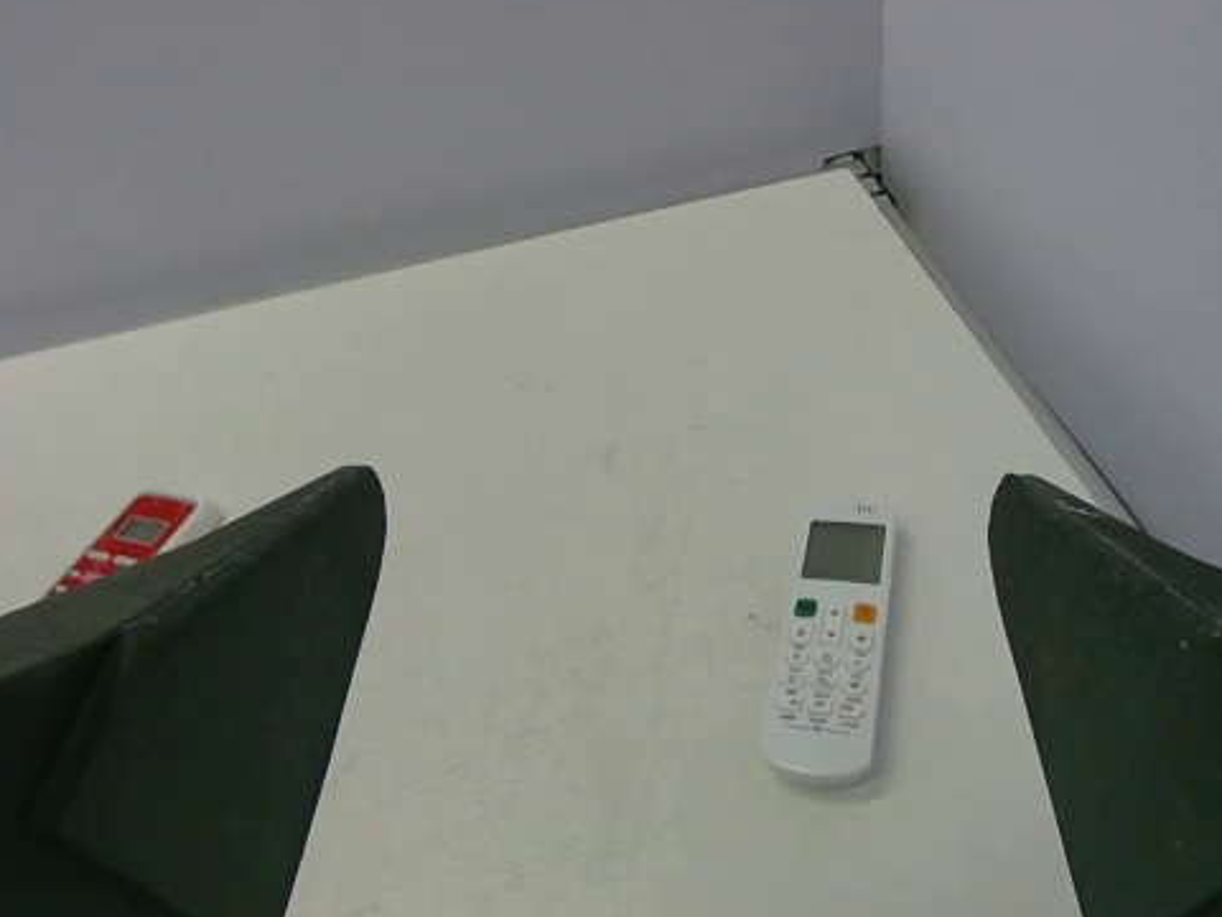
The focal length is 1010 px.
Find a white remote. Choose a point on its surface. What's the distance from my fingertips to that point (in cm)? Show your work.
Where the fingertips would meet: at (682, 495), depth ≈ 14.9 cm
White remote: at (836, 627), depth ≈ 43.5 cm
Forward = object depth - fingertip depth = 43.5 - 14.9 = 28.6 cm
Right of the fingertips ≈ 6.1 cm
Down from the fingertips ≈ 9.4 cm
Total distance = sqrt(forward^2 + right^2 + down^2) = sqrt(28.6^2 + 6.1^2 + 9.4^2) = 30.7 cm
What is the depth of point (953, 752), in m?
0.41
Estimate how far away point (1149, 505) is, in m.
0.53
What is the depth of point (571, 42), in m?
0.70
